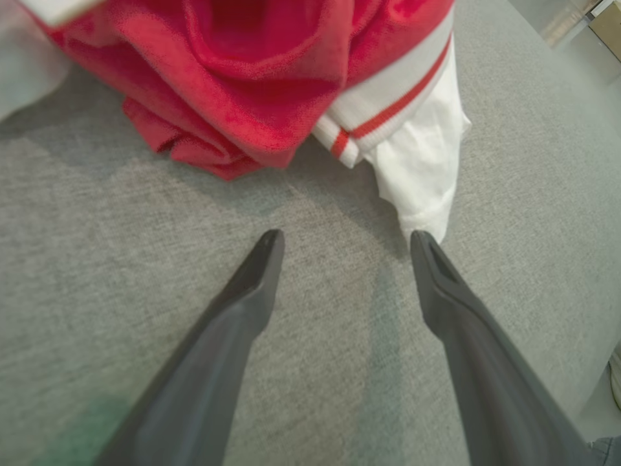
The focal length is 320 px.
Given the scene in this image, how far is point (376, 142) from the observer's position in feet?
0.29

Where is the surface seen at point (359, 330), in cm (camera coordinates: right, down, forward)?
(1.7, 3.3, 10.6)

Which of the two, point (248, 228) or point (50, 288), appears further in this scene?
point (248, 228)

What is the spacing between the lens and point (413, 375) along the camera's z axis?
110mm

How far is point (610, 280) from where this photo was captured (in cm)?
20.0

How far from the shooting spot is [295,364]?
3.71 inches

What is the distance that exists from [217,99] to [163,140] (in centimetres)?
3.1

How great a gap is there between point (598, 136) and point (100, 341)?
0.43 meters

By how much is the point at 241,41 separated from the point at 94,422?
0.09 metres

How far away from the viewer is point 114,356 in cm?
7.8

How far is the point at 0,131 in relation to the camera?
85 mm

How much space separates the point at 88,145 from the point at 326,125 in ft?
0.22

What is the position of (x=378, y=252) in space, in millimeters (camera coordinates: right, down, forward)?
(26, 7, 119)

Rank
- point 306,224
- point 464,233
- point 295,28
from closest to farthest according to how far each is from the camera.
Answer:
point 295,28 < point 306,224 < point 464,233

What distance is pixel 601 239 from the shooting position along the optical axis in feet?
0.69

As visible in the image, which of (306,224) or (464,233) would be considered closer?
(306,224)

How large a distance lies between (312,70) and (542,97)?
11.81 inches

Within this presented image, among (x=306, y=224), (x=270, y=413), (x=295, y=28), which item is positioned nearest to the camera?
(x=295, y=28)

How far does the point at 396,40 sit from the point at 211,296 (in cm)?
8.2

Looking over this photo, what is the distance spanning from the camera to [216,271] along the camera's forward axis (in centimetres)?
9.4

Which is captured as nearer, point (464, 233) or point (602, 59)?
point (464, 233)

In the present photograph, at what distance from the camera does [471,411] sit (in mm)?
62

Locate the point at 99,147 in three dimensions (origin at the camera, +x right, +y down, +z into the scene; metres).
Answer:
(-0.060, -0.025, 0.094)
